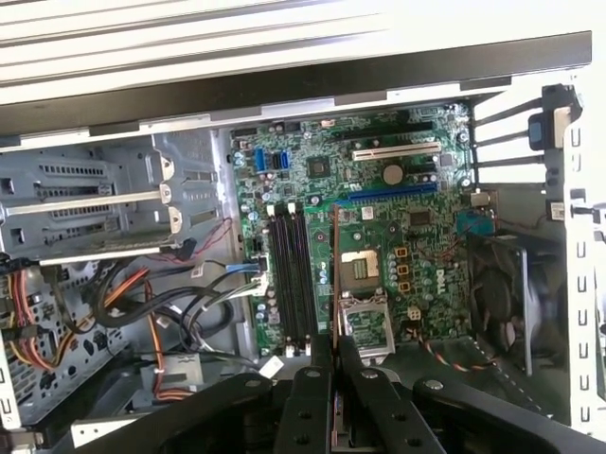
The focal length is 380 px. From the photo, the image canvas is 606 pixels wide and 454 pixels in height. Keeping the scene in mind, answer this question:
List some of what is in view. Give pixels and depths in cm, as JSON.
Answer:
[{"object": "processor socket", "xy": [365, 270], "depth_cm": 39.2}, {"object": "ram", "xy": [303, 274], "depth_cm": 38.8}]

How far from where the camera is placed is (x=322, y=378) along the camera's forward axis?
0.366ft

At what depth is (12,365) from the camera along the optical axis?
0.264 m

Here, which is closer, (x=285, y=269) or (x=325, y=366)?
(x=325, y=366)

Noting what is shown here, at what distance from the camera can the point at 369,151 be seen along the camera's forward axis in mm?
372

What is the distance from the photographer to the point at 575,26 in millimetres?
214

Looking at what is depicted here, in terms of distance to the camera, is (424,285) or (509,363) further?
(424,285)

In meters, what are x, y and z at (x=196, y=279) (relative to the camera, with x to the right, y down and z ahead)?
(-0.114, 0.052, 0.398)

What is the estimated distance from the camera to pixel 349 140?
376 millimetres

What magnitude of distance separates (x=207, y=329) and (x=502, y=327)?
0.292 m

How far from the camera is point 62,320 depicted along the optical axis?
321 mm

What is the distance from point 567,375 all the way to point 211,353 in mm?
292

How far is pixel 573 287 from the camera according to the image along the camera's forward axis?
0.766 feet

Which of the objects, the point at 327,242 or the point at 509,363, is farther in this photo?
the point at 327,242

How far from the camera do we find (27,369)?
10.96 inches

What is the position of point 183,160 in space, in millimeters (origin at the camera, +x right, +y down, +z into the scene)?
(-91, -53, 281)

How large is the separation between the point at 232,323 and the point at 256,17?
1.005 feet

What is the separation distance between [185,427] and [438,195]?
0.350m
